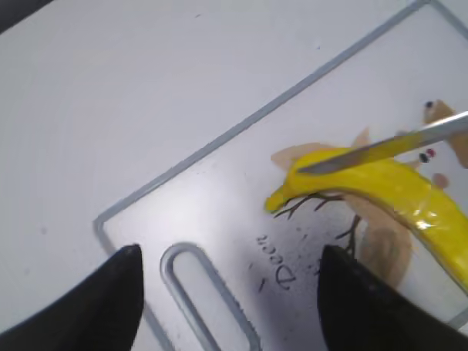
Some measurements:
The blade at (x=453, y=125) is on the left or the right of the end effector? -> Right, that's it.
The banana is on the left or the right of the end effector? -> Right, that's it.
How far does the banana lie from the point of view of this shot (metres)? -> The banana sits about 0.267 m away.
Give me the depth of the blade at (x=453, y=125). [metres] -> 0.302 m.
